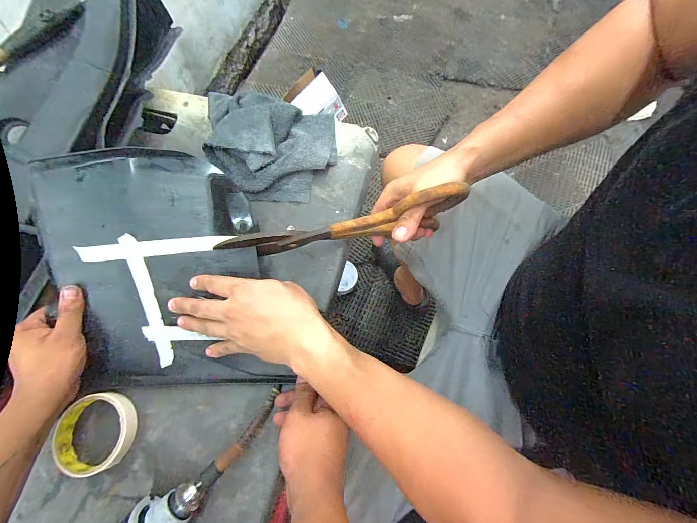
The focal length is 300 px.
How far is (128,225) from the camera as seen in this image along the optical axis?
1.180 ft

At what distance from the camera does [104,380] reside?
1.216ft

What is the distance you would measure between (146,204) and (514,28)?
6.105 feet

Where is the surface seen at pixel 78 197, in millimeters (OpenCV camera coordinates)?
(-312, -74, 345)

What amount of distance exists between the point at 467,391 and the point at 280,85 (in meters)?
1.390

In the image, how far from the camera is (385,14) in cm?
145.7

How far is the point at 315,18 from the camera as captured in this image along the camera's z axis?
57.53 inches

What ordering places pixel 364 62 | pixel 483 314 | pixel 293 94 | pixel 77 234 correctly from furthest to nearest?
pixel 364 62, pixel 293 94, pixel 483 314, pixel 77 234

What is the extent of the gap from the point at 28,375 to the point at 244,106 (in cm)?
42.0

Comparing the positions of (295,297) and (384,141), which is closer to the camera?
(295,297)

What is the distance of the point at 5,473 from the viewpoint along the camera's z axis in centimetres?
27.3

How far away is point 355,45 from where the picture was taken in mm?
1414

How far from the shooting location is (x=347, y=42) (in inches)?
56.25

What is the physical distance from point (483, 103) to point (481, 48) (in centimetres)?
30.0

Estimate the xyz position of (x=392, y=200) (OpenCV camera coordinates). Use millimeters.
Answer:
(56, -78, 381)

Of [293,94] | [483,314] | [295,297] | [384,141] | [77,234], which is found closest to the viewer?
[295,297]

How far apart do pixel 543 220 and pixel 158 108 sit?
0.670m

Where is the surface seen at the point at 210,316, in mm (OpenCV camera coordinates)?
(-149, 59, 322)

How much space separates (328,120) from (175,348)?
1.308ft

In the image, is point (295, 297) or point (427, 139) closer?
point (295, 297)

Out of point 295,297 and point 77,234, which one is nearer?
point 295,297

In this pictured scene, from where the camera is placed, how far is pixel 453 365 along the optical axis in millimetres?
434

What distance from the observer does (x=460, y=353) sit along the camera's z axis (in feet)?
1.414
